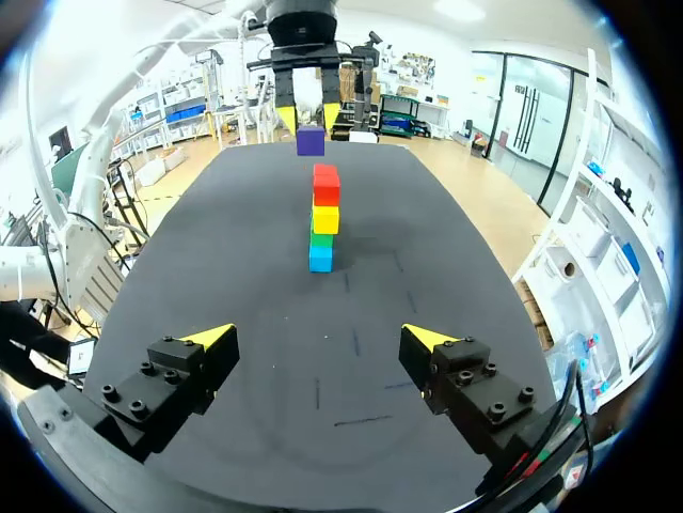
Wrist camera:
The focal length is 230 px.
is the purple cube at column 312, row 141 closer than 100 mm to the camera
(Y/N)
N
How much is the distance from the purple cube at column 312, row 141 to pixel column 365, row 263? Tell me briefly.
Estimated: 187 mm.
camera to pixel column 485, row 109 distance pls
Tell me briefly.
Roughly 3163 mm.
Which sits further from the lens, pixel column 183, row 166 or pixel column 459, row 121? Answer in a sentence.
The farther one is pixel column 459, row 121.
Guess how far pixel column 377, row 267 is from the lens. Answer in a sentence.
That's 324 mm.
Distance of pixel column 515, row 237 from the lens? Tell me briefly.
1669 mm from the camera.
